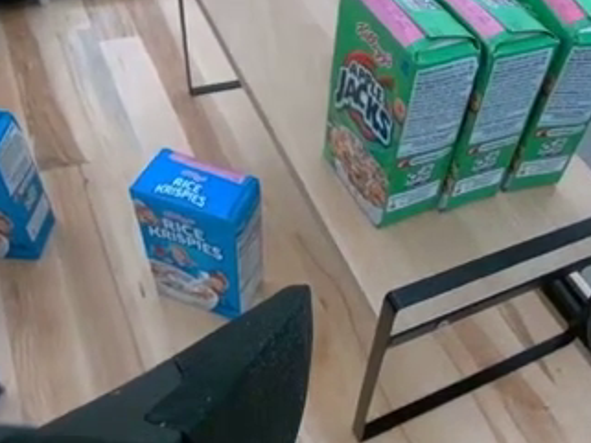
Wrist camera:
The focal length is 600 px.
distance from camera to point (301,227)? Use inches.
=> It's about 21.2 in away.
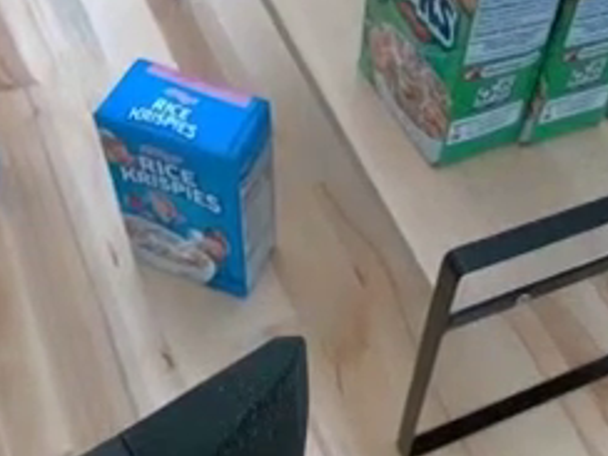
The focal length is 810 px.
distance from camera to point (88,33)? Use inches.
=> It's about 23.9 in away.
